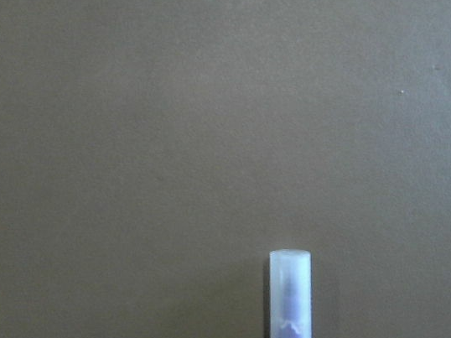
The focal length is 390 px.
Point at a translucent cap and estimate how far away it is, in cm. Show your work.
Pixel: (290, 264)
Edges: (270, 301), (310, 301)
Size in the image = 310 - 270 = 40 px
Physical size ~ 1.5 cm
Distance = focal length * physical size / size in the image = 390 * 1.5 / 40 = 14.6 cm
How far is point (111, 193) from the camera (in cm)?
14.9
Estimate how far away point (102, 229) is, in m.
0.15
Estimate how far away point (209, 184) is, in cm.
15.5
